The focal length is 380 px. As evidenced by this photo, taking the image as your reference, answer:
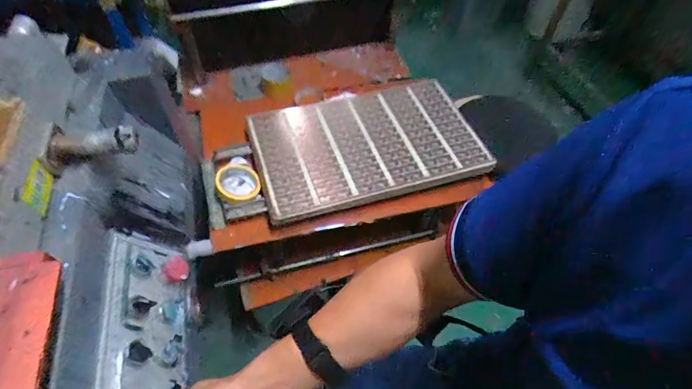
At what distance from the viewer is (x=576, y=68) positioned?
78.8cm

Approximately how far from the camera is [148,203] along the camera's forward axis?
58.7cm

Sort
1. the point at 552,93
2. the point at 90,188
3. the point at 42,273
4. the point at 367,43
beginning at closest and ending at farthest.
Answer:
1. the point at 42,273
2. the point at 90,188
3. the point at 552,93
4. the point at 367,43

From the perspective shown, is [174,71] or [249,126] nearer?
[249,126]

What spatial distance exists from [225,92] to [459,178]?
65.0 cm

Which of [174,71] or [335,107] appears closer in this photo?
[335,107]

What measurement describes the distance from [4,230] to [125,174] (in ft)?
0.691

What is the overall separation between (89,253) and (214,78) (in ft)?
2.158

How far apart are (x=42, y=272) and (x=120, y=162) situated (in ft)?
0.842

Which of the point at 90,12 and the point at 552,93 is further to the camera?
the point at 90,12

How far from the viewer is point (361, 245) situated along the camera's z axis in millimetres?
985

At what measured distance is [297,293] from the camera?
3.220 ft

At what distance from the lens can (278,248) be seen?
93.0cm

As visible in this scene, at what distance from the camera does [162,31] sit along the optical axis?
1.021 m

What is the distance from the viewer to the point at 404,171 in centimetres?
83.5

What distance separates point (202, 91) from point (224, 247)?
1.546 ft

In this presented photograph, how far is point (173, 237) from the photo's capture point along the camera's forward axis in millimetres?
607

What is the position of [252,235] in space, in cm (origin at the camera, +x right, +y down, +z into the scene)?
(-19.2, 8.3, 77.0)

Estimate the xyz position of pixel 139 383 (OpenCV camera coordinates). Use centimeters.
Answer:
(-24.4, 22.3, 44.4)

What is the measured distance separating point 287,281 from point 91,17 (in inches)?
41.54

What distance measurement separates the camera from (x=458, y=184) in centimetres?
87.6

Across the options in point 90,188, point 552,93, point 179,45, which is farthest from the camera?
point 179,45

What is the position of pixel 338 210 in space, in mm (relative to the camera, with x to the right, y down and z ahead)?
(-15, 34, 792)
